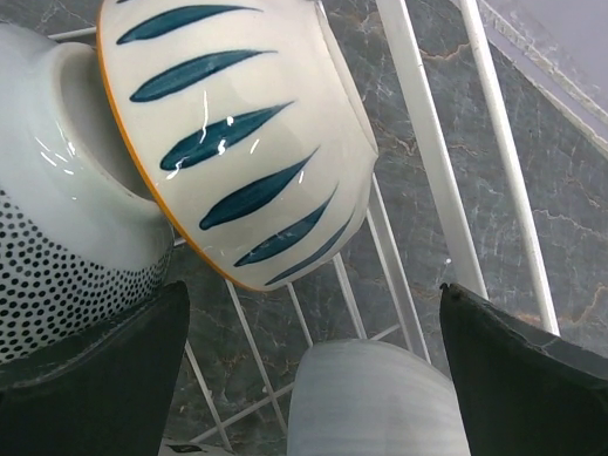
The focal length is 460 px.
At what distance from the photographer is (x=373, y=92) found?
291mm

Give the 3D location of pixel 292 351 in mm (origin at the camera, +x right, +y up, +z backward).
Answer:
(-7, -72, -265)

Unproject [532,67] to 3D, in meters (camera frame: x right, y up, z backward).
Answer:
(0.175, 0.123, -0.346)

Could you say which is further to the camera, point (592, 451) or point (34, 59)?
point (34, 59)

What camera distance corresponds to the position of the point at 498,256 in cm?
33.5

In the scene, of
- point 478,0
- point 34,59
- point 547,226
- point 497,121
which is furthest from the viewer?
point 547,226

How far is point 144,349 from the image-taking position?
4.36 inches

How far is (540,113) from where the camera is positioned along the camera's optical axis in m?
0.356

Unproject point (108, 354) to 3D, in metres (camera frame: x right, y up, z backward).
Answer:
(-0.040, -0.026, -0.092)

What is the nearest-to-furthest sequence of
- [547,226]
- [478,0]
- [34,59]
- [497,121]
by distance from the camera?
[34,59], [497,121], [478,0], [547,226]

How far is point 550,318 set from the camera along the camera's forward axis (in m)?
0.149

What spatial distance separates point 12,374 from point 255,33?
0.091 metres

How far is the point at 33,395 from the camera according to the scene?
0.068 m

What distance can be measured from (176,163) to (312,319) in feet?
0.576

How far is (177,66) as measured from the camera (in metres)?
0.112

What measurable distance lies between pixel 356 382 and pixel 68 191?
0.352ft

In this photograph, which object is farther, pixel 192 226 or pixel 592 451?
pixel 192 226

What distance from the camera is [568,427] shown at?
2.81 inches

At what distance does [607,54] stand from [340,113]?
290mm

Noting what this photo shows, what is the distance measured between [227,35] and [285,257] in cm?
6.1

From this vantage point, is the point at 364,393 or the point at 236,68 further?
the point at 364,393

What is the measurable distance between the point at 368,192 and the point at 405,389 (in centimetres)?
6.9

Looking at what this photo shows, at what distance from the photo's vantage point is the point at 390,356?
6.74 inches
